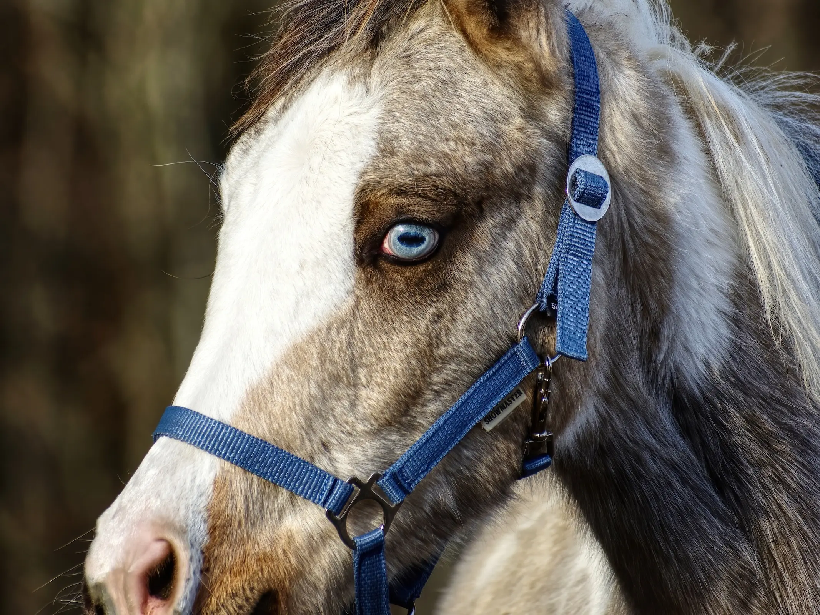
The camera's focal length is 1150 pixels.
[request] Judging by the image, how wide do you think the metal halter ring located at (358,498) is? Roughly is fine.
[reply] 2 in
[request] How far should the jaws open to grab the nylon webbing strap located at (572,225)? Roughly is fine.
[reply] 1 in
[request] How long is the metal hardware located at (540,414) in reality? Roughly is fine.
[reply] 3 in
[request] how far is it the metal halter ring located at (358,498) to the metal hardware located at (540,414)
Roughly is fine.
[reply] 5 in
